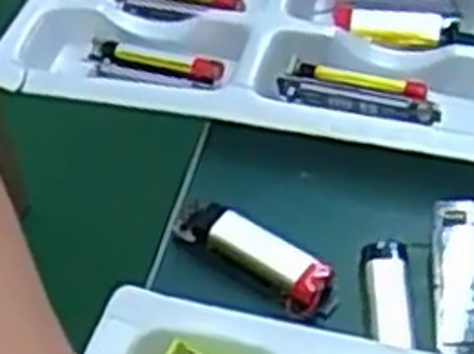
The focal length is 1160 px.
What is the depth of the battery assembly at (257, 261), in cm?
43.1
